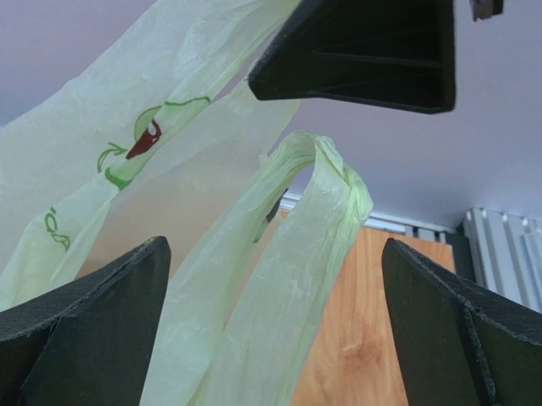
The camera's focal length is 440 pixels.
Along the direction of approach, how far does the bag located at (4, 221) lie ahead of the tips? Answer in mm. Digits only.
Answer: 68
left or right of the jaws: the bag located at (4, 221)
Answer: left
